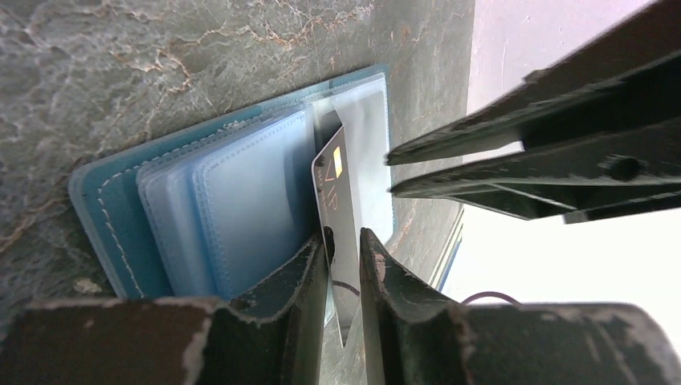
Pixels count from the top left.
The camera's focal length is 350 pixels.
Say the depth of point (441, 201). Roughly 0.403m
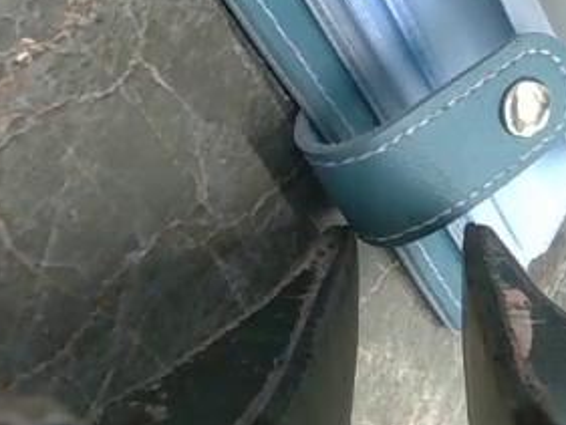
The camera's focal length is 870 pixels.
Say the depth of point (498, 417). Roughly 0.086m
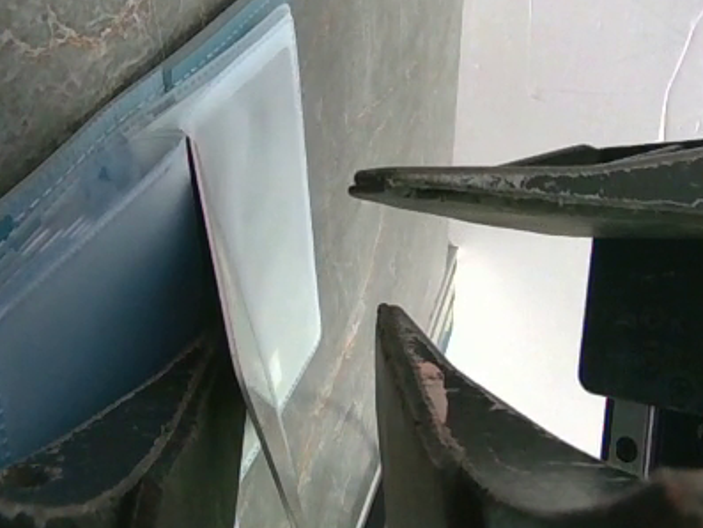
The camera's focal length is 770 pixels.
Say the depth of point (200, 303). Roughly 0.144m
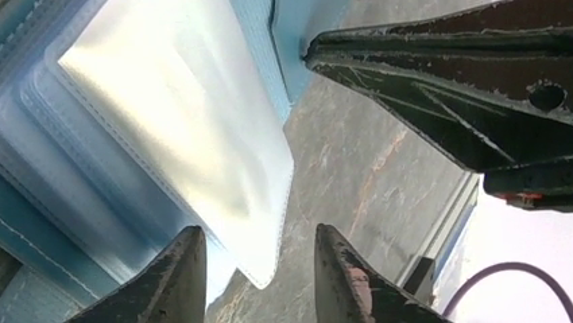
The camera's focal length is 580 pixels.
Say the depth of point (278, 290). Roughly 0.243m
